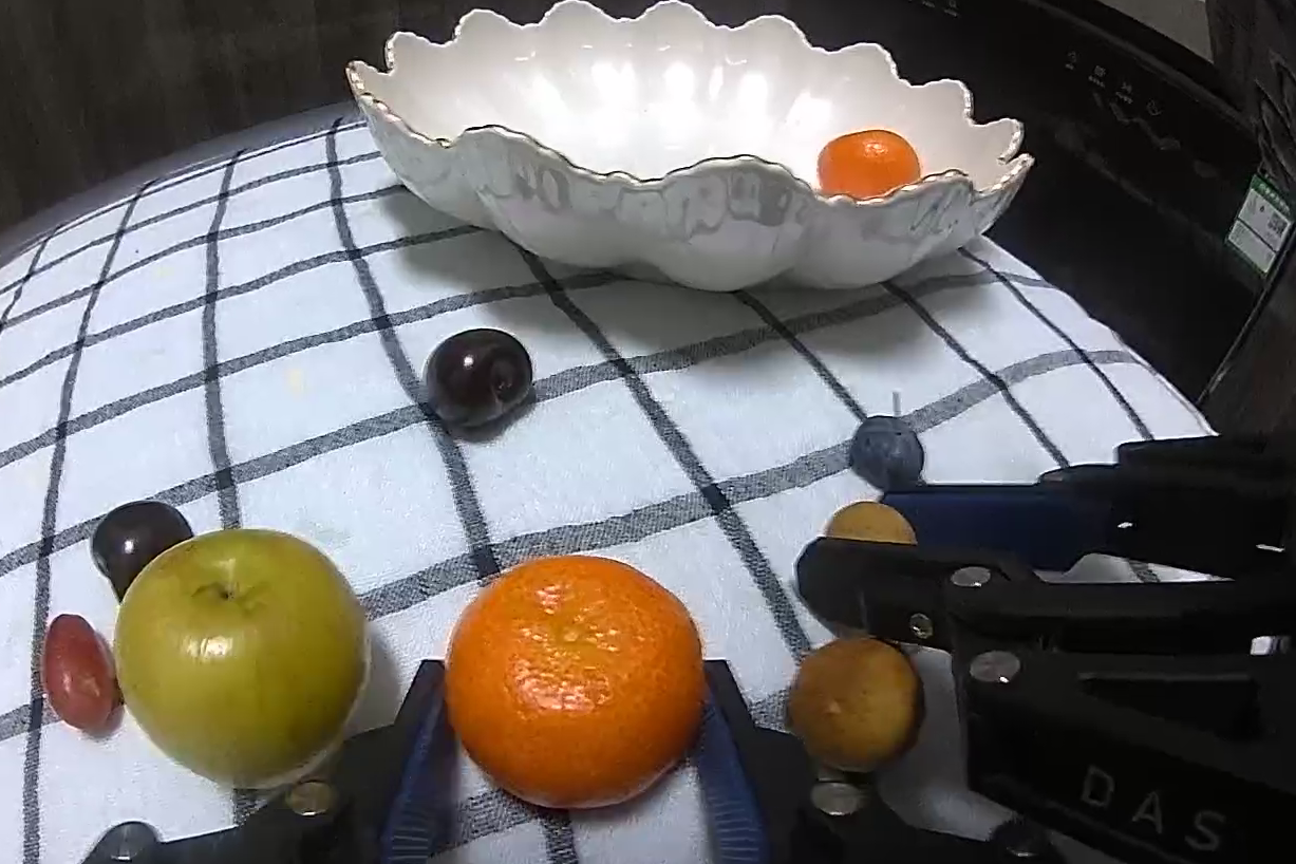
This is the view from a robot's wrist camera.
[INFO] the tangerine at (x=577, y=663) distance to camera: 9.6 centimeters
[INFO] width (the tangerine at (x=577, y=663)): 4.2 centimeters
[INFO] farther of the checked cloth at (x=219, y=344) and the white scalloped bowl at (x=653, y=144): the white scalloped bowl
